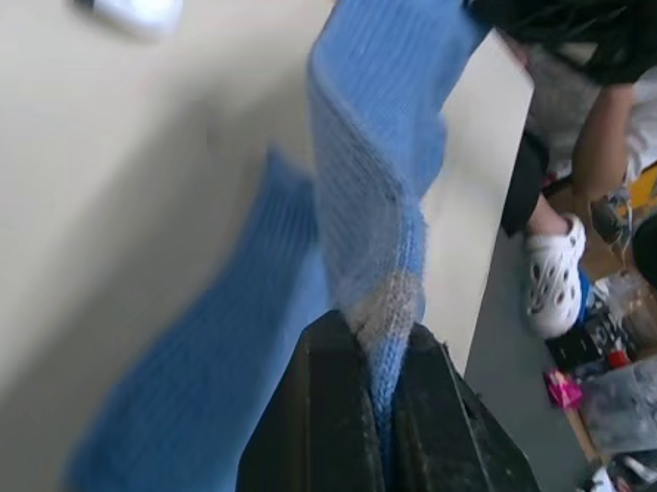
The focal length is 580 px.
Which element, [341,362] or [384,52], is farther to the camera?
[384,52]

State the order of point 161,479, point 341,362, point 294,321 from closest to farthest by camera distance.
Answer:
point 341,362 → point 161,479 → point 294,321

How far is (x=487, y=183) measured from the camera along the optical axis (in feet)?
1.485

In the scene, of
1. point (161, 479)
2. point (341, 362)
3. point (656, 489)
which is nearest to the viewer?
point (341, 362)

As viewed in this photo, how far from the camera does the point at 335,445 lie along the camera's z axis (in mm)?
61

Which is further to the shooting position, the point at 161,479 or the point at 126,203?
the point at 126,203

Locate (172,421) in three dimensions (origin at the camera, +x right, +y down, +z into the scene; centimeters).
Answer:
(-4.2, 4.8, 15.5)

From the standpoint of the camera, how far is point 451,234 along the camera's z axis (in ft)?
1.231

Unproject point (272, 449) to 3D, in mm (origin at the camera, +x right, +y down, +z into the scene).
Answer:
(-6, 23, 65)

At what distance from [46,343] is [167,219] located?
0.070 metres

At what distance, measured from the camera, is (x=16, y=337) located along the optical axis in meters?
0.155

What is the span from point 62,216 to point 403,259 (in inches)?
5.49

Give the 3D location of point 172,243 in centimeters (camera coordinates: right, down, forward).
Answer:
(-5.7, -0.1, 21.1)

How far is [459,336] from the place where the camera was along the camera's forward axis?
0.327 meters

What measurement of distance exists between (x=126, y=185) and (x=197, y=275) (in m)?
0.042

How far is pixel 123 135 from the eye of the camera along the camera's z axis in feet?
0.733

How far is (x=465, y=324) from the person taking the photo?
33.5cm

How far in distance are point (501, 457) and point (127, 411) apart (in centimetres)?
12.1

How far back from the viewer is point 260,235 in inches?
9.17

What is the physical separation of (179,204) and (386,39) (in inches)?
4.09

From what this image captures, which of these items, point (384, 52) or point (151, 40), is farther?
point (151, 40)

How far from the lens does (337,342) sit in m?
0.076

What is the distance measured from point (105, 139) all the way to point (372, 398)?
0.596 ft
